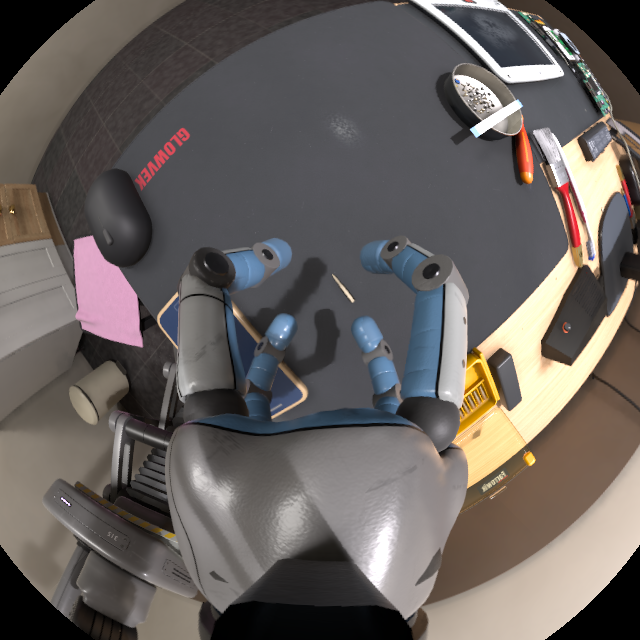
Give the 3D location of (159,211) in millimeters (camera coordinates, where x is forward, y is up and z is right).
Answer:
(165, 100, -147)

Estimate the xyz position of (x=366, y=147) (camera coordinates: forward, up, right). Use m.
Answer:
(0.155, 0.141, 0.038)

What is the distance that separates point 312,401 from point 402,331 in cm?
11.0

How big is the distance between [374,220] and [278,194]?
79 mm

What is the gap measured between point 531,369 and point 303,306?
0.317 m

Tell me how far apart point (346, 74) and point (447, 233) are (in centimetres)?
17.7

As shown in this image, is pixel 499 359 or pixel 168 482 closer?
pixel 168 482

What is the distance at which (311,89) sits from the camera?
0.444 feet

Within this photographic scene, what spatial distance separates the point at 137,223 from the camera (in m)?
0.148

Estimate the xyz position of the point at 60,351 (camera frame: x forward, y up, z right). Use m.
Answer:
(0.698, -0.169, -1.392)

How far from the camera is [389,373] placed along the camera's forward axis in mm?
120

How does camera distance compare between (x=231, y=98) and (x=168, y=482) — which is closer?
(x=168, y=482)

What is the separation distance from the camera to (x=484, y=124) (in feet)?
0.393

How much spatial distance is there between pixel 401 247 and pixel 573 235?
31.5cm

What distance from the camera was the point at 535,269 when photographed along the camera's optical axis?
0.603 ft

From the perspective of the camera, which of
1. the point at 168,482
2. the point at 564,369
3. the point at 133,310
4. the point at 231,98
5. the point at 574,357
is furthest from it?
the point at 133,310

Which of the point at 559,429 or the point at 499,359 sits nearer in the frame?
the point at 499,359

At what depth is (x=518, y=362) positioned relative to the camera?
0.222 meters

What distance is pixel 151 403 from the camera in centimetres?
114.0

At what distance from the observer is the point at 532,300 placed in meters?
0.198

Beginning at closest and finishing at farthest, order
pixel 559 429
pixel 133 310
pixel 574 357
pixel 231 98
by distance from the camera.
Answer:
pixel 231 98
pixel 574 357
pixel 559 429
pixel 133 310

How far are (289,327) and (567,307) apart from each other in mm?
347

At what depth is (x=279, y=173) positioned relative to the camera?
161mm
